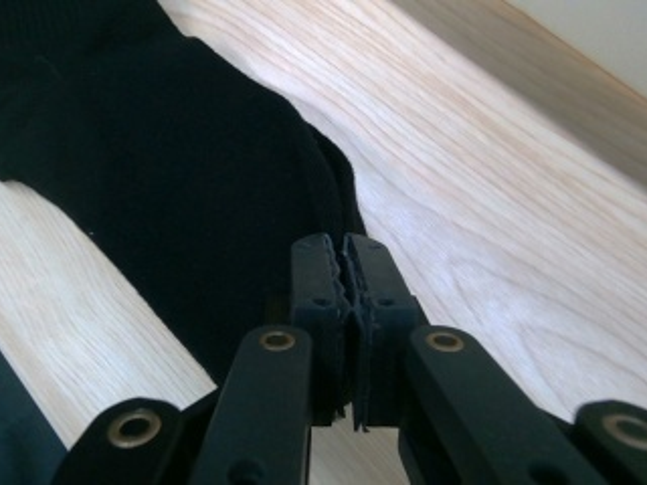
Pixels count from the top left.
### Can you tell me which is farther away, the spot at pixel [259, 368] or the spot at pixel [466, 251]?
The spot at pixel [466, 251] is further.

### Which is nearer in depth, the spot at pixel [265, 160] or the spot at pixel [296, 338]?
Looks like the spot at pixel [296, 338].

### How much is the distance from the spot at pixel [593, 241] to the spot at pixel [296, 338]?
Somewhere around 11.0cm.

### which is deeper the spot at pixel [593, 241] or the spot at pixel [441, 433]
The spot at pixel [593, 241] is the farther one.

